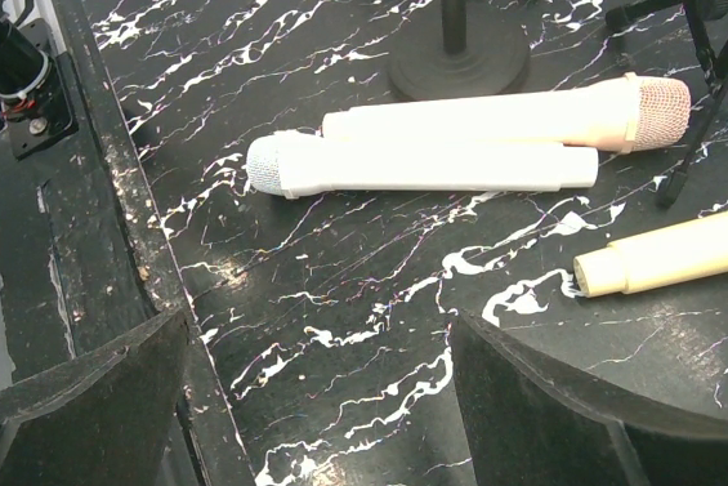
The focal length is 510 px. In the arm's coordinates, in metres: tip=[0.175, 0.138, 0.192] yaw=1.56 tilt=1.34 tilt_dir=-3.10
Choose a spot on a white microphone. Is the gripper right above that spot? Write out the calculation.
White microphone: at (290, 165)
Going straight down, the gripper lands at: (392, 418)
Error right in the picture ≈ -0.055 m
Error up in the picture ≈ 0.163 m
Picture right, in the arm's axes = (cos(yaw), sin(yaw)) = (cos(1.56), sin(1.56)) = (0.011, 1.000)
Picture up, in the arm's axes = (-sin(yaw), cos(yaw)) = (-1.000, 0.011)
Move = error right · picture right + error up · picture up = -0.055 · (0.011, 1.000) + 0.163 · (-1.000, 0.011) = (-0.164, -0.053) m
Goal = tip + move = (0.175, 0.138) + (-0.164, -0.053) = (0.011, 0.085) m
Length of the move = √((-0.164)² + (-0.053)²) = 0.172 m
Lined up (within 0.02 m)? 0.172 ≥ 0.02, so no
